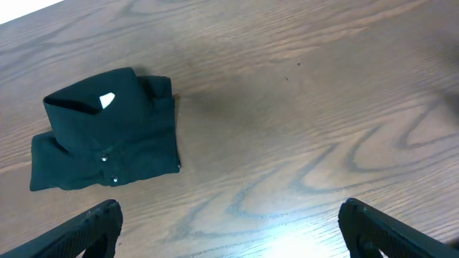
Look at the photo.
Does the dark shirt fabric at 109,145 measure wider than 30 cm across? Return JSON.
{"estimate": false}
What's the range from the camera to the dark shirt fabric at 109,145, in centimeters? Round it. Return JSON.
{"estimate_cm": 37}
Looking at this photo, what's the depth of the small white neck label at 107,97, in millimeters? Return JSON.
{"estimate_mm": 417}
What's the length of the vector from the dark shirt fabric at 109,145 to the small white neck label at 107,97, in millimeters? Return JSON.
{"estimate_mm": 101}
